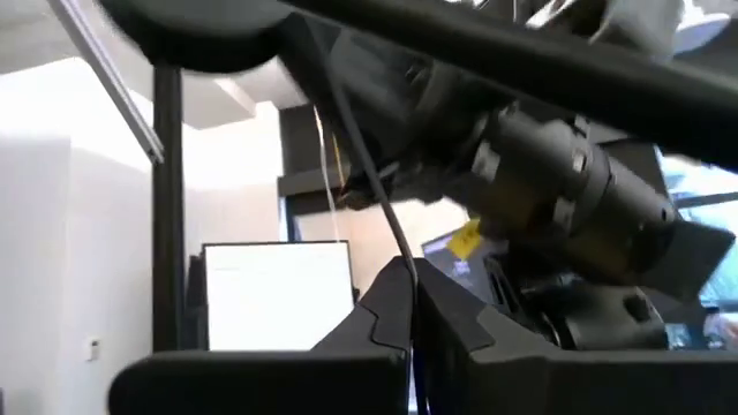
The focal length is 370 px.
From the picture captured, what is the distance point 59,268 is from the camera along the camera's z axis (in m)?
2.159

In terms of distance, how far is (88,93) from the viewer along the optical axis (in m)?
2.498

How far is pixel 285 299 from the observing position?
2.768 metres

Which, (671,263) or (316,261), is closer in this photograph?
(671,263)

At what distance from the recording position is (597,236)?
17.4 centimetres

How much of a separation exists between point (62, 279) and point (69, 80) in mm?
1365

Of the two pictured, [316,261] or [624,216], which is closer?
[624,216]

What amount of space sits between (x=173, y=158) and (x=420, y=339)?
1.929 ft

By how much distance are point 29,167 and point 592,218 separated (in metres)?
3.120

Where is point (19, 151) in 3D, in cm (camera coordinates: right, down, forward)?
(-224.8, -36.1, 232.2)

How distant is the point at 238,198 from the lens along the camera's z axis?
316.5 cm

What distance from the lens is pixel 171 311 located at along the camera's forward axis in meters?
0.508

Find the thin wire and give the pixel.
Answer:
[369,173]

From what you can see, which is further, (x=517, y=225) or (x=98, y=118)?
(x=98, y=118)

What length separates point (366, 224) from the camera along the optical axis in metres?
3.357

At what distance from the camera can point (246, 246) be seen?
104.52 inches

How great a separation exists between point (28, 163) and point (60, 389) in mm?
1380

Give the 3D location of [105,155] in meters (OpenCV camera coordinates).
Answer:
(-1.842, -0.368, 2.511)
